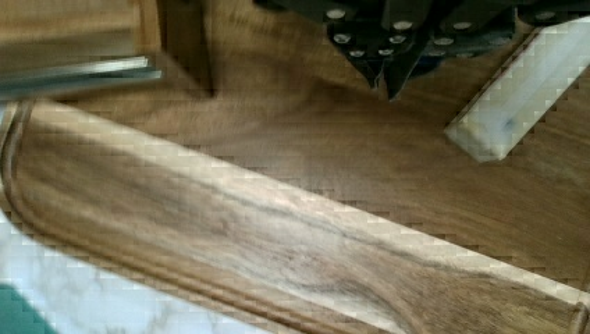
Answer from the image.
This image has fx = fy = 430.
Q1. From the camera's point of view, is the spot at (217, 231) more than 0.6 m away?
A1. Nope

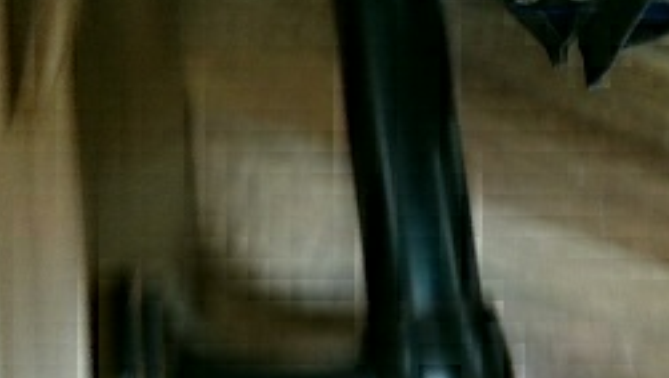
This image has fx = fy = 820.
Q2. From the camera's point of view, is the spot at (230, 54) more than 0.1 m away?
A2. Yep

